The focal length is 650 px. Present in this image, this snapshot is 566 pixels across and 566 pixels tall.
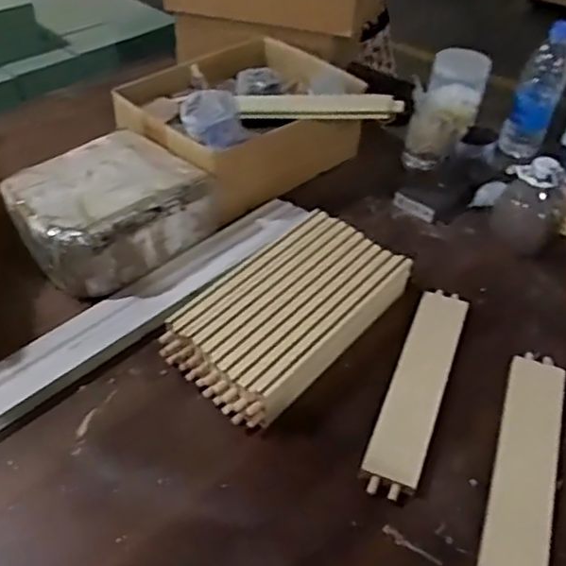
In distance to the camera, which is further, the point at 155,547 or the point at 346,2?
the point at 346,2

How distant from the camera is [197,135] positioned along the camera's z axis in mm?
859

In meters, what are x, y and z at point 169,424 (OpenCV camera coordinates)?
(-0.120, 0.150, 0.676)

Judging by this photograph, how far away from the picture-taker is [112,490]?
2.024ft

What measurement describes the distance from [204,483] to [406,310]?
322mm

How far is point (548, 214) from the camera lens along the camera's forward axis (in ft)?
2.852

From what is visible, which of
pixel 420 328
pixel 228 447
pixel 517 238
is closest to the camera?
pixel 228 447

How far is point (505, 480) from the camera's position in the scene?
0.644 meters

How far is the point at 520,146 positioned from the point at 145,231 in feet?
2.194

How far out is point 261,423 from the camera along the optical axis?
0.673 m

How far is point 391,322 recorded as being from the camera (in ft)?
2.520

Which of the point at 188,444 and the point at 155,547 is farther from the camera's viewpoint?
the point at 188,444

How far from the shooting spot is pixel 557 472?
2.135ft

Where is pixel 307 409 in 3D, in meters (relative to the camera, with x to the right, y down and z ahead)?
(0.026, 0.133, 0.681)

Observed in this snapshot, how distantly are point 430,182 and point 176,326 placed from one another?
1.581ft

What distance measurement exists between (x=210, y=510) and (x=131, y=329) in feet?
0.786

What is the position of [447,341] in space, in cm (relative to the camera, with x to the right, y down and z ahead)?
(18.9, 6.8, 76.0)

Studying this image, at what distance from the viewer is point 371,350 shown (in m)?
0.734

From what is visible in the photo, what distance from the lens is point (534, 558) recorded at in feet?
1.903

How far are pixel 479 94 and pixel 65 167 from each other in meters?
0.621

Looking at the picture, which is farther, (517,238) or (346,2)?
(346,2)

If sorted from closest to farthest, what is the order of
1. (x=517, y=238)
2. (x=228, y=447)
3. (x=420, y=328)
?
(x=228, y=447) < (x=420, y=328) < (x=517, y=238)

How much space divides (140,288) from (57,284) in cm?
10.7
